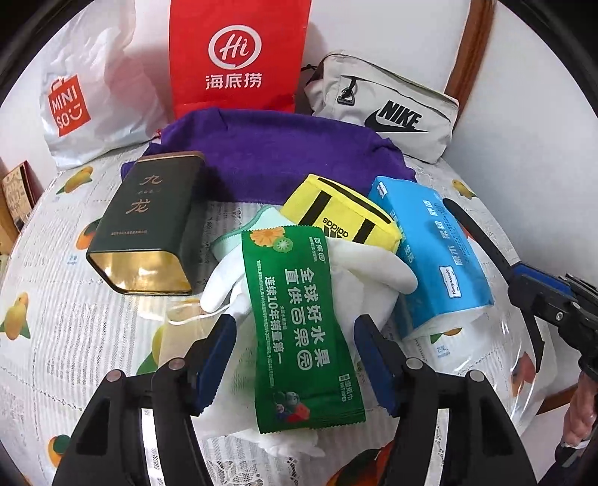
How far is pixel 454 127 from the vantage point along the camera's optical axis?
495mm

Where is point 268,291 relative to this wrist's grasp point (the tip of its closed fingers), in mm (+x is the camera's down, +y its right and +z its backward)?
(-18, -14, 9)

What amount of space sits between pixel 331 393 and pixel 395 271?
0.280 ft

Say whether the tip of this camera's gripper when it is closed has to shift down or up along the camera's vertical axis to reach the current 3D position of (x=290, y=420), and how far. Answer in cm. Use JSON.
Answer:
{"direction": "down", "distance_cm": 4.7}

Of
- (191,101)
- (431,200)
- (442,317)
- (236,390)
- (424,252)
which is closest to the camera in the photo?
(236,390)

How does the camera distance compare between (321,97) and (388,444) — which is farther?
(321,97)

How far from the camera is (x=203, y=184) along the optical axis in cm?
19.0

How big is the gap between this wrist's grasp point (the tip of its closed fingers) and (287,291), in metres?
0.020

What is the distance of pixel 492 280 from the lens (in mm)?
236

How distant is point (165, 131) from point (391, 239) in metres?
0.338

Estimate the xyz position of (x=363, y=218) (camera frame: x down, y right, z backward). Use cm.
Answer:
(-3.4, 5.6, -18.2)

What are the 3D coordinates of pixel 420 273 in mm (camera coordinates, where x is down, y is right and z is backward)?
(10, 94, -153)

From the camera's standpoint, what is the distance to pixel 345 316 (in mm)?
122

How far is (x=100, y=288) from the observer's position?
6.07 inches

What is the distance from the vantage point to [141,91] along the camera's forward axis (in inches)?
9.17

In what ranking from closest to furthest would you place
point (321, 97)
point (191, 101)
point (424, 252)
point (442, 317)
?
point (442, 317) < point (424, 252) < point (191, 101) < point (321, 97)

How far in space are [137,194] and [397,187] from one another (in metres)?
0.235

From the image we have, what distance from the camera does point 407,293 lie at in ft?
0.465

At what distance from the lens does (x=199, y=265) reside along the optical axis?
188 mm

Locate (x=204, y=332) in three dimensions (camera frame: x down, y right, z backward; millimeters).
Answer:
(51, -64, -147)

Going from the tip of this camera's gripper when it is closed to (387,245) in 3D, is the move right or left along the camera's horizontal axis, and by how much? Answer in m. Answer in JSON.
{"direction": "right", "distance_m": 0.072}

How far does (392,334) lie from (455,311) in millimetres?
60

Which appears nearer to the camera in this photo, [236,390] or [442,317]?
[236,390]

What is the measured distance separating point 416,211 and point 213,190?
20.3 cm

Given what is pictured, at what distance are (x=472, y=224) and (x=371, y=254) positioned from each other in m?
0.071

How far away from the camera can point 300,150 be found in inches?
12.63

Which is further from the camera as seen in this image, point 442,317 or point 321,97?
point 321,97
